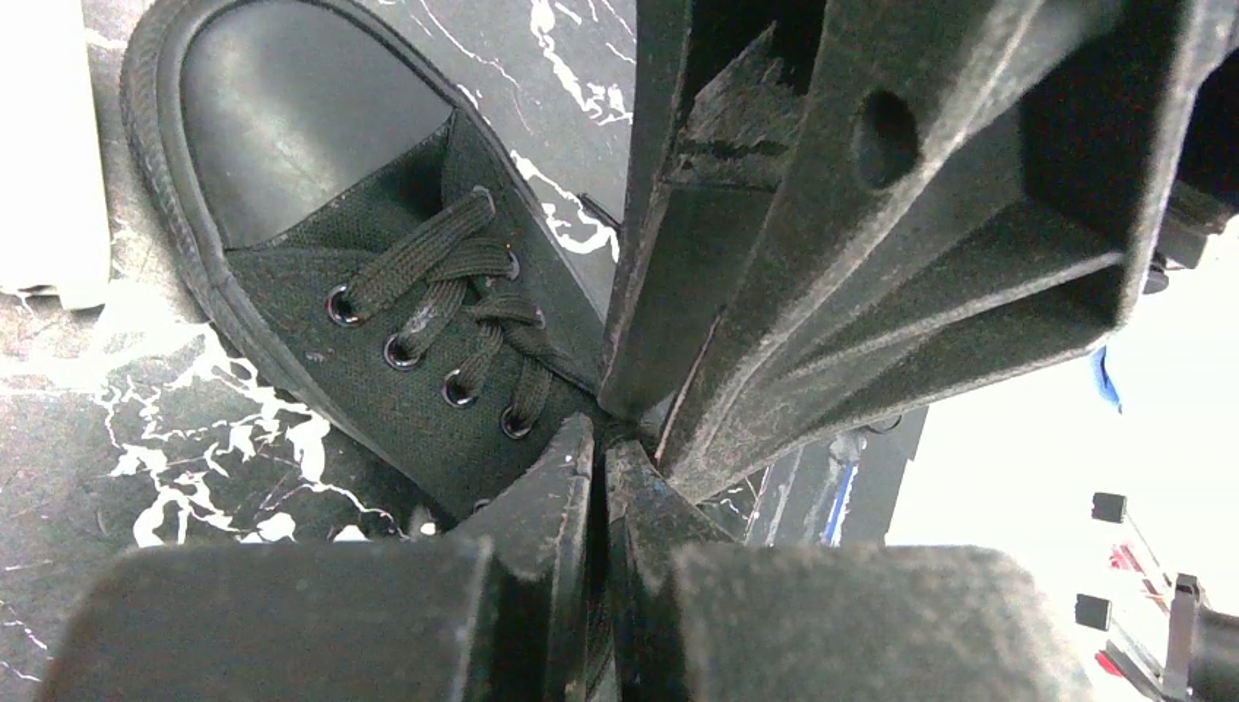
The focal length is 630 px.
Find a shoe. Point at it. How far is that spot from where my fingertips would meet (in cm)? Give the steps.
Where the fingertips would meet: at (598, 432), depth: about 14.9 cm
Shoe: at (376, 274), depth: about 13.9 cm
Forward = object depth - fingertip depth = 13.9 - 14.9 = -1.0 cm
Right of the fingertips: about -4.9 cm
Down from the fingertips: about -3.6 cm
Total distance = sqrt(forward^2 + right^2 + down^2) = sqrt((-1.0)^2 + (-4.9)^2 + (-3.6)^2) = 6.2 cm
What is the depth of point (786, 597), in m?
0.031
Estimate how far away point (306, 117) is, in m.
0.132
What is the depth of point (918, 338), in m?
0.106
